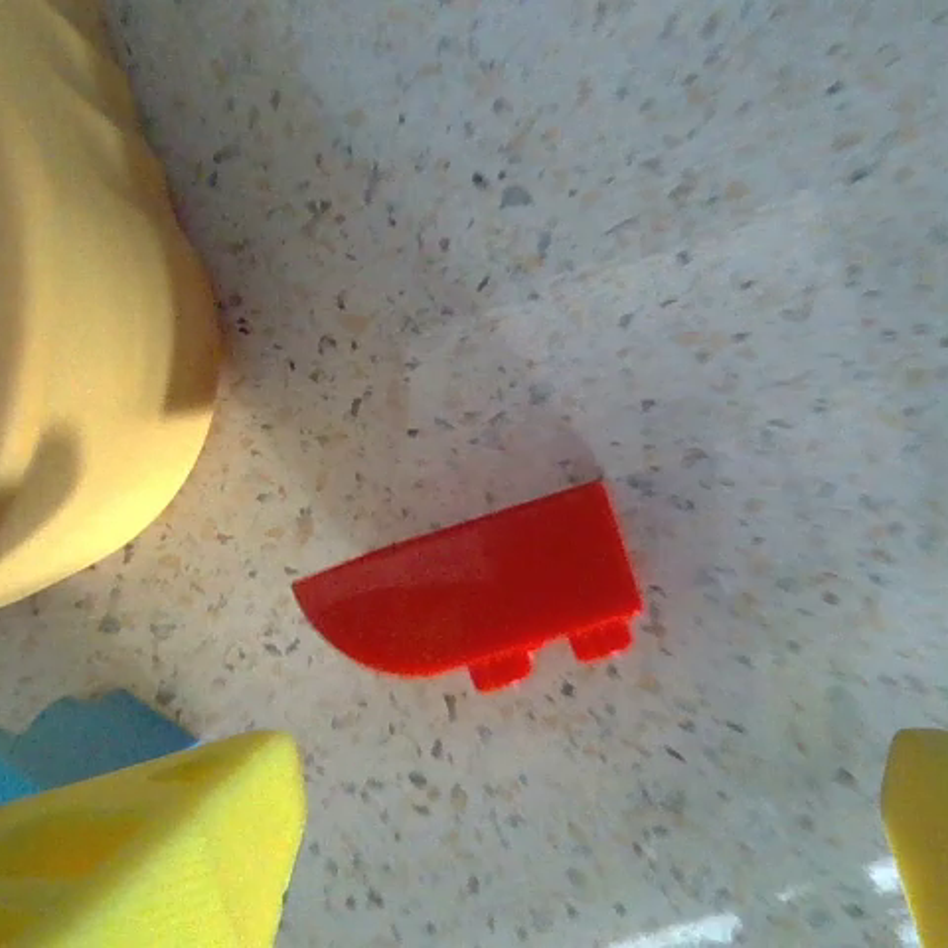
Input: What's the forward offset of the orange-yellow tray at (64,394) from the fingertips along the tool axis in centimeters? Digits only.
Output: 1.4
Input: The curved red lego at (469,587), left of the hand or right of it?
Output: left
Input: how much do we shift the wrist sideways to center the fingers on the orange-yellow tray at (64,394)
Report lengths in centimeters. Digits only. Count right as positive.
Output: -6.0
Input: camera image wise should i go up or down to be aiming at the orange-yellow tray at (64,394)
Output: up
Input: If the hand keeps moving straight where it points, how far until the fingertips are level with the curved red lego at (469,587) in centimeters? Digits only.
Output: 2.3
